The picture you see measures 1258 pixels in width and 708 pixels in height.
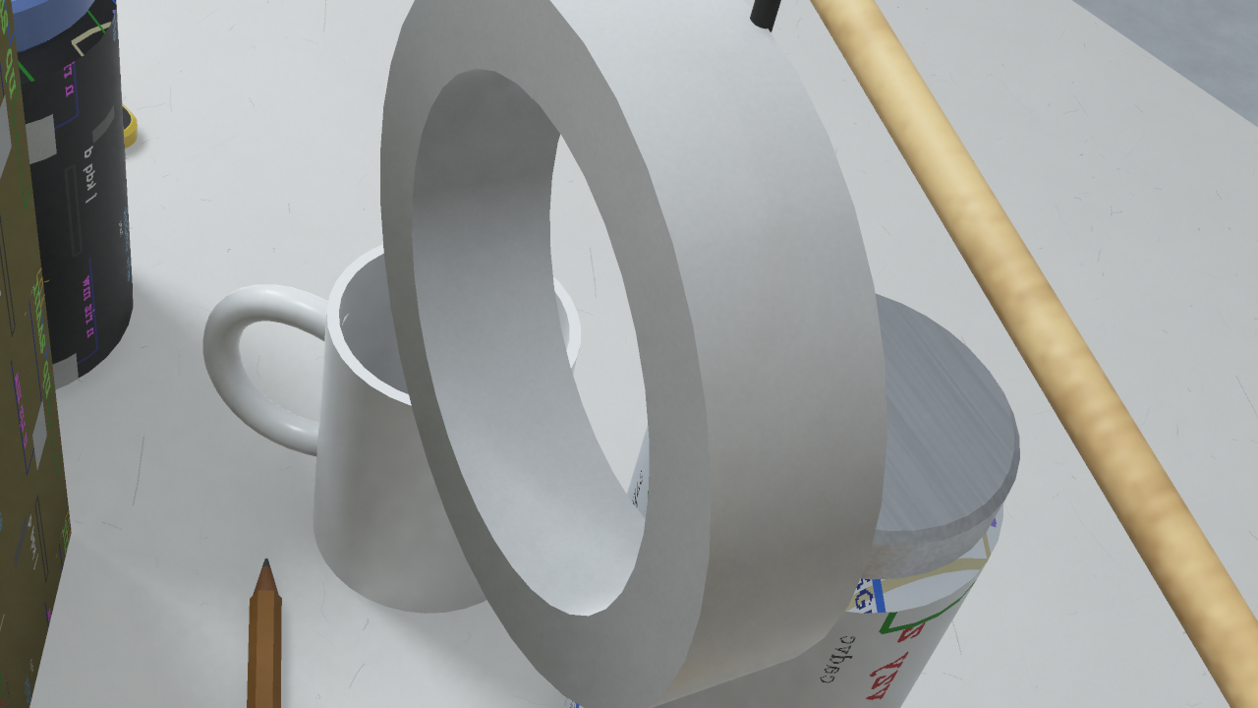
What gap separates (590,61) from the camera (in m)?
0.17

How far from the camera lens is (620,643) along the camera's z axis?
7.79 inches

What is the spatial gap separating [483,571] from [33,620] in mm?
191

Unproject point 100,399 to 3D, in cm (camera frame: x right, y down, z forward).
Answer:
(-16.0, 1.4, 45.9)

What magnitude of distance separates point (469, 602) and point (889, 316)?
16.1cm

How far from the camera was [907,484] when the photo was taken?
300mm

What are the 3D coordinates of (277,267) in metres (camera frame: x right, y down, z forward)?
(-0.118, -0.029, 0.512)

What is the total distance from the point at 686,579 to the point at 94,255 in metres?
0.30

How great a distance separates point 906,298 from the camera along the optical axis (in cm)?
56.3

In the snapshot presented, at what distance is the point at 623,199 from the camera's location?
171 millimetres

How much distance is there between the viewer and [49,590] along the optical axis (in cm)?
39.9

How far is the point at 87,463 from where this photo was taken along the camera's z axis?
0.44 meters

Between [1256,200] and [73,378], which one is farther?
[1256,200]

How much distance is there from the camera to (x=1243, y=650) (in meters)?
0.13

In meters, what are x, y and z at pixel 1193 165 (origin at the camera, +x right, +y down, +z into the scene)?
(0.246, -0.082, 0.662)

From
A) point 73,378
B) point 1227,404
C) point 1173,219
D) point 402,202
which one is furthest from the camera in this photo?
point 1173,219

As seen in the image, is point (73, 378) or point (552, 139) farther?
point (73, 378)

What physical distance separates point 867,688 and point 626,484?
0.530 feet

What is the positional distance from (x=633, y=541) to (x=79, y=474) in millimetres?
259

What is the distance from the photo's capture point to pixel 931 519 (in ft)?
0.97

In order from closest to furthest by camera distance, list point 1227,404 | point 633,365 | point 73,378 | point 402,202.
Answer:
point 402,202 < point 73,378 < point 633,365 < point 1227,404

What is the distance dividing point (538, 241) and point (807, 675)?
121mm
